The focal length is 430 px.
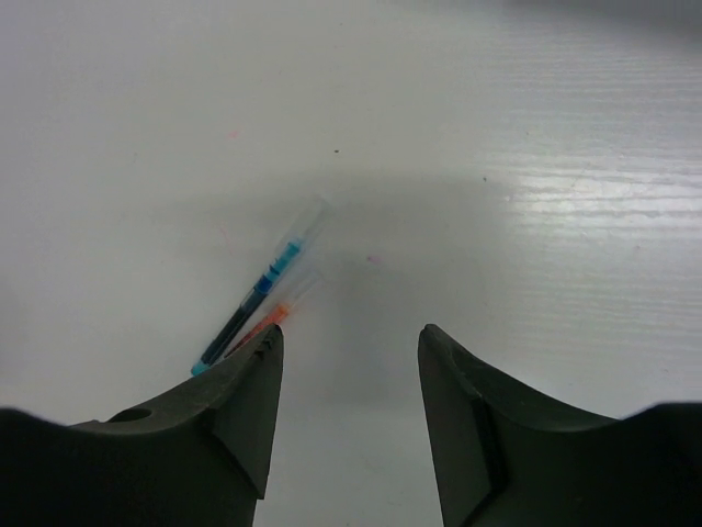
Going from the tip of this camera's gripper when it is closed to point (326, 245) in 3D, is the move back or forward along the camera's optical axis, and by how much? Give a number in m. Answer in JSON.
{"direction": "forward", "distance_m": 0.092}

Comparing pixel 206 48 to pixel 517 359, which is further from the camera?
pixel 206 48

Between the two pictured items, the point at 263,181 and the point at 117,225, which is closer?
the point at 263,181

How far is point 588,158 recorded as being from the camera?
20.1 centimetres

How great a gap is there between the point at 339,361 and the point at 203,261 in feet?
0.338

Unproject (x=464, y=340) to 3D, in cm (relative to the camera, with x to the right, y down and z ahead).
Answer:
(5.7, 3.9, 22.7)

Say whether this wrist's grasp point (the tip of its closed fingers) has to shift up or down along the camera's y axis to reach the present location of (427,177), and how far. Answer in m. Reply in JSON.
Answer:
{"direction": "up", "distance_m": 0.069}

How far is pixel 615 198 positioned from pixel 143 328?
0.932ft

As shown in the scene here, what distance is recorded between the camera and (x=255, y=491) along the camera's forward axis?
0.102 meters

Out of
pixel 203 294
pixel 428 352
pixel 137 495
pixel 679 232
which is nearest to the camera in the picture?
pixel 137 495

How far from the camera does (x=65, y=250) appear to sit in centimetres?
29.3

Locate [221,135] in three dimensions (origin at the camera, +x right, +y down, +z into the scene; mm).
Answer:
(-79, -76, 250)

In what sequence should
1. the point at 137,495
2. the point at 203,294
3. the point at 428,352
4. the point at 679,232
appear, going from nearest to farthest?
the point at 137,495, the point at 428,352, the point at 679,232, the point at 203,294

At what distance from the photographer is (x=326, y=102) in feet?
0.759

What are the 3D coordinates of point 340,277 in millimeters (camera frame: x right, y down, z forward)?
(-9, 6, 241)

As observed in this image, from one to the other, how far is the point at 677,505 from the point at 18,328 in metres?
0.393

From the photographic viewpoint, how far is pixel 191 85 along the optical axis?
0.826 feet

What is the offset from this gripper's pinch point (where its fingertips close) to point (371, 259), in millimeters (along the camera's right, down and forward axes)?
(10, -27, 87)

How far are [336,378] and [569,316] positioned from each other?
0.424 ft

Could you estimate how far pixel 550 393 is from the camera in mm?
218

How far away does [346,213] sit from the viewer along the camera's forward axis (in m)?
0.236

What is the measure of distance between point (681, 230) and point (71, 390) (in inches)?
15.17

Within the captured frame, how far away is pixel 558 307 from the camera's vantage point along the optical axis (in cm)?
21.2

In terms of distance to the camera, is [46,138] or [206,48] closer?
[206,48]

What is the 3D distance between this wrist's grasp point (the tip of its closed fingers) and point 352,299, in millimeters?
92

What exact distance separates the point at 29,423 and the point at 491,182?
0.209m

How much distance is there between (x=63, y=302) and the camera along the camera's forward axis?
0.299m
